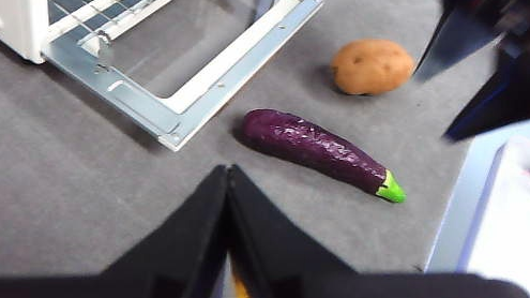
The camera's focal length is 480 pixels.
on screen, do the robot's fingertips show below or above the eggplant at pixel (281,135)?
below
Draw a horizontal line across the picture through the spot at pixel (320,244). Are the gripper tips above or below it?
above
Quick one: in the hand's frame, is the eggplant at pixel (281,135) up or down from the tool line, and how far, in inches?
5.4 down
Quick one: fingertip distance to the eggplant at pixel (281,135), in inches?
13.4
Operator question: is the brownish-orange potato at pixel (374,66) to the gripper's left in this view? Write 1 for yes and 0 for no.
0
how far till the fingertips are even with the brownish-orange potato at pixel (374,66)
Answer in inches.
15.5
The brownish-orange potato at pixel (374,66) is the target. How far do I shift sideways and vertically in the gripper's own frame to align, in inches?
6.2 right, 3.8 down
